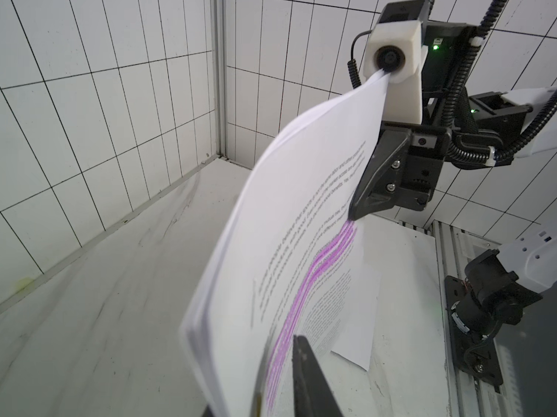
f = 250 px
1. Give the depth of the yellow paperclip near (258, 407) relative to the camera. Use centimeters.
8.3 cm
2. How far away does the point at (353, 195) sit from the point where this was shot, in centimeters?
17.9 cm
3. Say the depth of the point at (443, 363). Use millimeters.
437 mm
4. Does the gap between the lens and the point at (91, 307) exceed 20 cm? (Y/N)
Y
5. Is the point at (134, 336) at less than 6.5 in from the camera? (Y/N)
N
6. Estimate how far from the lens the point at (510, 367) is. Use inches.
17.7 in
